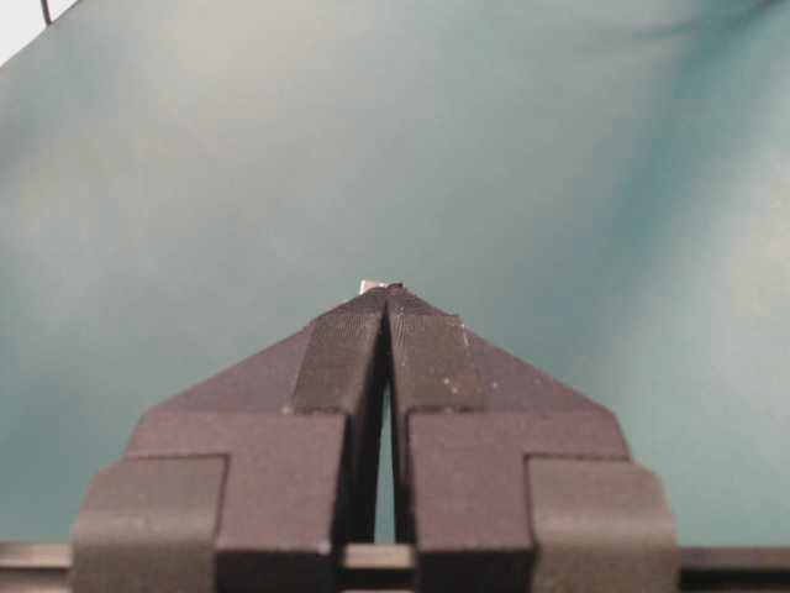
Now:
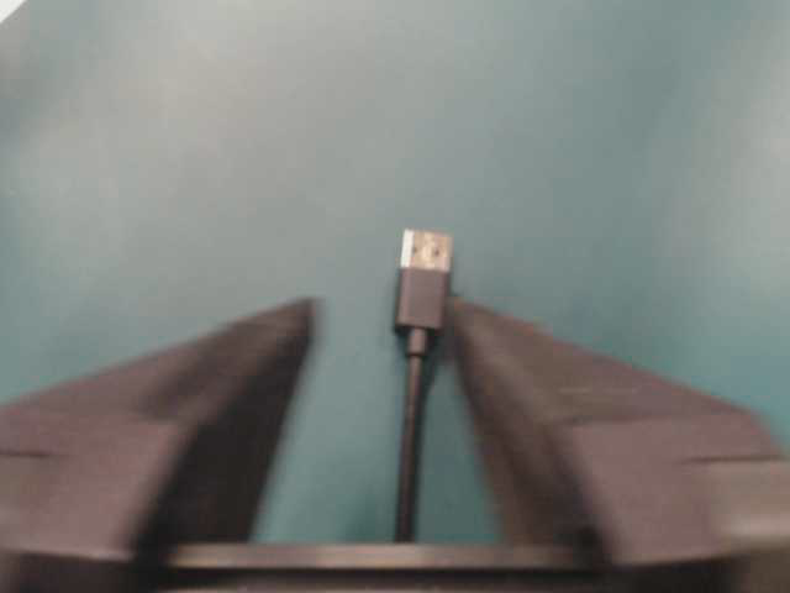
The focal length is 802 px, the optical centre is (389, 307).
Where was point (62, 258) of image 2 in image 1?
[43, 285]
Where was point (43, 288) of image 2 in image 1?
[24, 312]
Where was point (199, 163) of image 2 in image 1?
[178, 202]
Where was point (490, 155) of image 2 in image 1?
[448, 203]
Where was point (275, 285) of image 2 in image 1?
[245, 315]
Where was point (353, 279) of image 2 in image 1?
[318, 311]
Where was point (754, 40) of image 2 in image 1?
[688, 111]
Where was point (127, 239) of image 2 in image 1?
[107, 268]
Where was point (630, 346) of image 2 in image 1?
[572, 378]
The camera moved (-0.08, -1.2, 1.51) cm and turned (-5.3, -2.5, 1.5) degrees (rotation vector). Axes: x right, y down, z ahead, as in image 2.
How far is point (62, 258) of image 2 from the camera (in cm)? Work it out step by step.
Same point in image 1: (43, 285)
Lens distortion: small
Without the rotation = (43, 285) rotated by (5.3, 2.5, -1.5) degrees = (80, 220)
Disparity in y = 220 - 258 = -38 px
Pixels from centre = 220 - 307 = -87 px
Depth = (focal length × move down - pixels from centre × move ahead) / disparity = (802 × (-1.2) - (-87) × 1.51) / (-38) = (-962.4 - (-131.37)) / (-38) = -831.03 / (-38) = 21.9 cm
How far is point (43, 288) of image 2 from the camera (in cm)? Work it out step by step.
Same point in image 1: (24, 312)
Lens distortion: small
Without the rotation = (24, 312) rotated by (5.3, 2.5, -1.5) degrees = (64, 247)
Disparity in y = 247 - 288 = -41 px
Pixels from centre = 247 - 307 = -60 px
Depth = (focal length × move down - pixels from centre × move ahead) / disparity = (802 × (-1.2) - (-60) × 1.51) / (-41) = (-962.4 - (-90.6)) / (-41) = -871.8 / (-41) = 21.3 cm
